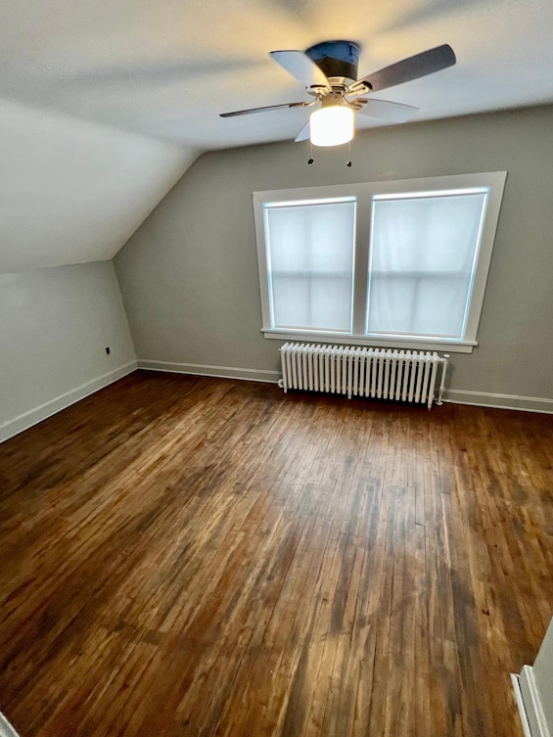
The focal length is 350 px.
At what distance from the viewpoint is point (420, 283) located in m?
3.32

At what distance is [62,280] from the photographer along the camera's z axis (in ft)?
12.7

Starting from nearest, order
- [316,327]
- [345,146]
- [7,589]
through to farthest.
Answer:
[7,589]
[345,146]
[316,327]

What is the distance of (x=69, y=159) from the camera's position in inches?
98.5

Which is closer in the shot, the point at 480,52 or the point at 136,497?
the point at 480,52

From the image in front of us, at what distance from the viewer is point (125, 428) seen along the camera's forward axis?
351 cm

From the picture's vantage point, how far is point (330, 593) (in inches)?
72.9

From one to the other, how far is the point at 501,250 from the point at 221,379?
10.5 feet

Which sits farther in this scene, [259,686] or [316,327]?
[316,327]

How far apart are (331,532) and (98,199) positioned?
3.30m

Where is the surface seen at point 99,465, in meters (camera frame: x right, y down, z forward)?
(-1.48, 0.81, 2.98)

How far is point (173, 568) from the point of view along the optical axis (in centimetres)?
205

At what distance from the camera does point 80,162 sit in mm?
2613

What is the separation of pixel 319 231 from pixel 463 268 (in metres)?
1.37

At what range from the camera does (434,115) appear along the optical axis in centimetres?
268

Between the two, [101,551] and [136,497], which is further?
[136,497]

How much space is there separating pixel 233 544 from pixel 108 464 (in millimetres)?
1438

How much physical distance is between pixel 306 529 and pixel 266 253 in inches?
105

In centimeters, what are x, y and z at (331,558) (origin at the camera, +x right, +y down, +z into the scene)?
(32, 111, 204)

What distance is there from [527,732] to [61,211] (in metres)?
4.17

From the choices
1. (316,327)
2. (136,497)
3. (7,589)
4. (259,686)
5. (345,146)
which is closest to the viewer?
(259,686)

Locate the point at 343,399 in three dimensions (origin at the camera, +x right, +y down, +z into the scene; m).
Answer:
(0.72, 0.34, 3.77)

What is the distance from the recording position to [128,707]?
1460 mm
